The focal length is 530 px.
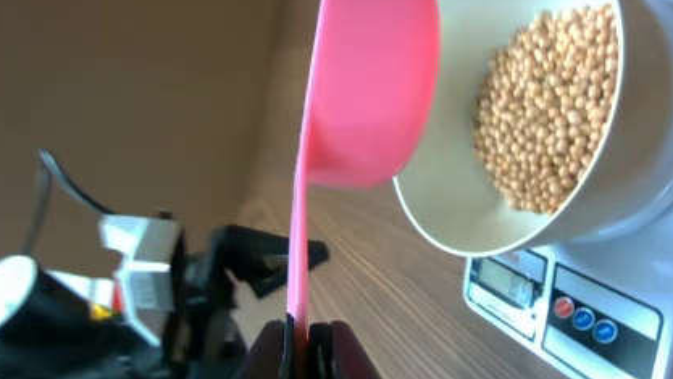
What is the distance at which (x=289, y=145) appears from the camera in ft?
2.730

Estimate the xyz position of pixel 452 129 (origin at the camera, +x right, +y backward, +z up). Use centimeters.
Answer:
(7.7, -35.3, 4.0)

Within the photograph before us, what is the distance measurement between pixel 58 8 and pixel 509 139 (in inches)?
32.25

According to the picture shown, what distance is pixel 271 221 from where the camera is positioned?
2.823 ft

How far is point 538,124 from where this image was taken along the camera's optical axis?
0.970 ft

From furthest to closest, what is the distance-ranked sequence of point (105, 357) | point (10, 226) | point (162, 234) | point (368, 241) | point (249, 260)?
1. point (10, 226)
2. point (368, 241)
3. point (249, 260)
4. point (105, 357)
5. point (162, 234)

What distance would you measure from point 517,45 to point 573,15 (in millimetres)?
39

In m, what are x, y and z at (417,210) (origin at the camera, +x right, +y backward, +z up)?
(0.048, -0.318, -0.012)

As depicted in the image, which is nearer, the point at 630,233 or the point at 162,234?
the point at 630,233

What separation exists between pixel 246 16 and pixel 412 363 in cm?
71.4

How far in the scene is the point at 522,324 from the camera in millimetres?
343

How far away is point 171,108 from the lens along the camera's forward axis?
3.119 feet

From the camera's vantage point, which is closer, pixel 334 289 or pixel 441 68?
pixel 441 68

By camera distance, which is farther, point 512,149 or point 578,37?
point 512,149

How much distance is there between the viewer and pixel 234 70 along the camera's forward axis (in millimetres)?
973

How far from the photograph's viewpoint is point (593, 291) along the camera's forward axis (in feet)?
0.966

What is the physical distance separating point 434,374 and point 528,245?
235 millimetres

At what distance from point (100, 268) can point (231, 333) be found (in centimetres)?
73.0

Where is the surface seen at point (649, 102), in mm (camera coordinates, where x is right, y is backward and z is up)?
(129, -219, 36)

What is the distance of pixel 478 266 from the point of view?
0.382 metres

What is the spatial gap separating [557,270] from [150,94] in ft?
2.635

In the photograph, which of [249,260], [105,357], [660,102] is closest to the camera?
[660,102]

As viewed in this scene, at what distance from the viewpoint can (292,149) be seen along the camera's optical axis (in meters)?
0.813
